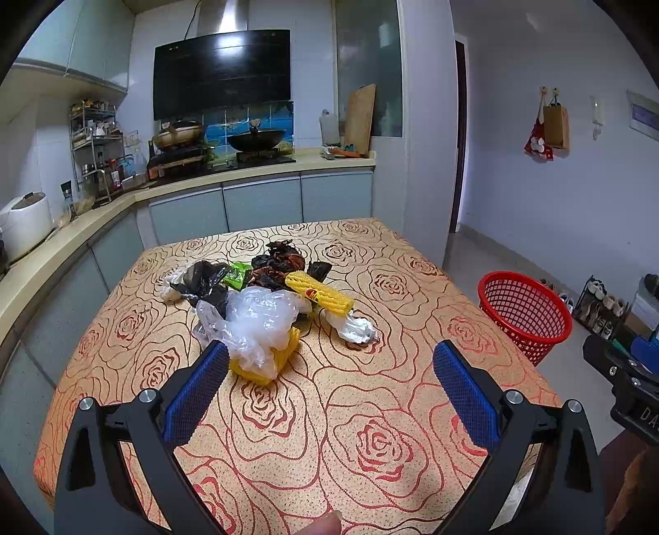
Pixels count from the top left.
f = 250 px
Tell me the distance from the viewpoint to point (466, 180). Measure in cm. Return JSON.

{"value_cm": 219.1}

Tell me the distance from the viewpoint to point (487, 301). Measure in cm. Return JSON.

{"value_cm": 35.7}

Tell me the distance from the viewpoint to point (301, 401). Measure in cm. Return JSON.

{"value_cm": 22.9}

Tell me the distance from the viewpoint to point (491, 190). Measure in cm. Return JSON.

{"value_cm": 191.4}

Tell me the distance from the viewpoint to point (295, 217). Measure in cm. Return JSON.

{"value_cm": 120.5}

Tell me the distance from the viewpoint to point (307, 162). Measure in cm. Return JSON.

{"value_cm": 113.0}

